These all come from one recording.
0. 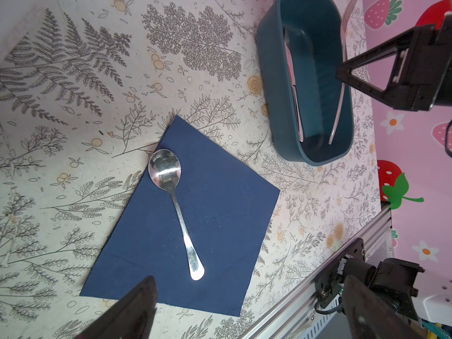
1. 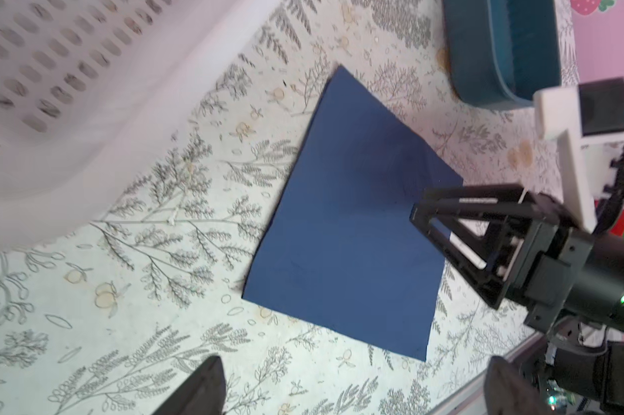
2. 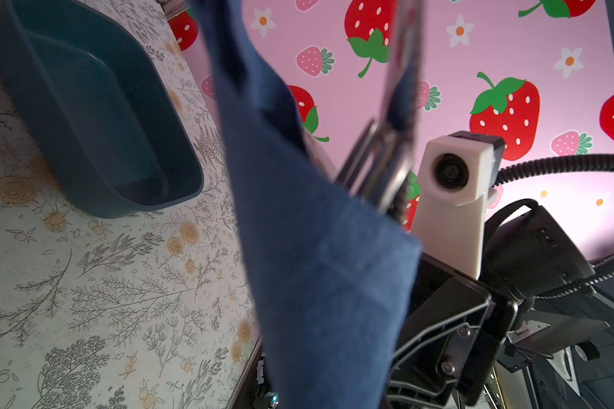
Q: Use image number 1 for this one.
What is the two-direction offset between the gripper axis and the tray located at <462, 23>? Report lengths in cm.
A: right: 12.7 centimetres, up: 6.8 centimetres
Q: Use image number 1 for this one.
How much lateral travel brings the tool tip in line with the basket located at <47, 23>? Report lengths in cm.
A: left: 16.8 centimetres
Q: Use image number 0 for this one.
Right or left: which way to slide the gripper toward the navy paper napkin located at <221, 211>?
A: left
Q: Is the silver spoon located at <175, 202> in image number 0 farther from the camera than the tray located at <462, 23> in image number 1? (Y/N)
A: N
